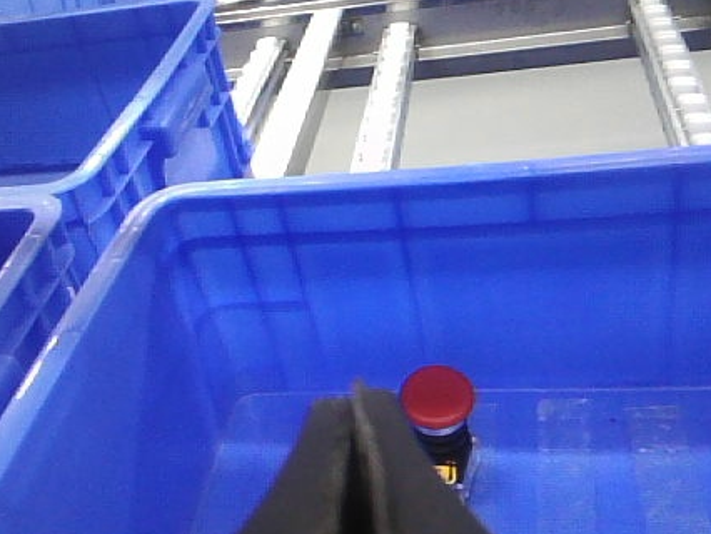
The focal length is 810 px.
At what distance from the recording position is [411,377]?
0.421 m

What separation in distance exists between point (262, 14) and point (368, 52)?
0.481ft

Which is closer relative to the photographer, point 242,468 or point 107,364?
point 107,364

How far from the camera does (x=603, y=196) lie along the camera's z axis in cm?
40.1

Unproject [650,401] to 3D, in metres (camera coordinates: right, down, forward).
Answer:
(0.167, 0.076, 0.471)

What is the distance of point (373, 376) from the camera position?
19.74 inches

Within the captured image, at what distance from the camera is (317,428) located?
0.103m

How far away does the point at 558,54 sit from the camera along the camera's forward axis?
951 mm

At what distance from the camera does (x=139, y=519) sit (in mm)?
404

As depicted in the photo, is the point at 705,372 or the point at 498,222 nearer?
the point at 498,222

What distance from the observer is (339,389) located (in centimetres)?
51.2

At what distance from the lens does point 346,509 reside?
0.288 ft

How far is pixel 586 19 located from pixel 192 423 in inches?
27.95

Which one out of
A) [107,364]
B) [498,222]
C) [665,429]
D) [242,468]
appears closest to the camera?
[107,364]

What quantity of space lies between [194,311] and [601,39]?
0.659m

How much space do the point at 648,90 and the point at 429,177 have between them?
0.529 meters

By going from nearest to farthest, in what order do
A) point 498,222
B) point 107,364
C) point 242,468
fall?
point 107,364, point 498,222, point 242,468

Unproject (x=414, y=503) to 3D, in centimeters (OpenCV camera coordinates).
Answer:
(0.6, 2.4, 8.6)

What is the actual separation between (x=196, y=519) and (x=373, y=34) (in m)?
0.700

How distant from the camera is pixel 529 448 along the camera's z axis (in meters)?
0.462

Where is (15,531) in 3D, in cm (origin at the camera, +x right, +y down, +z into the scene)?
(-12.8, 9.9, 31.3)

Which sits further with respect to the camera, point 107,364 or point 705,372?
point 705,372

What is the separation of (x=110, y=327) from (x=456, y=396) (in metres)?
0.171
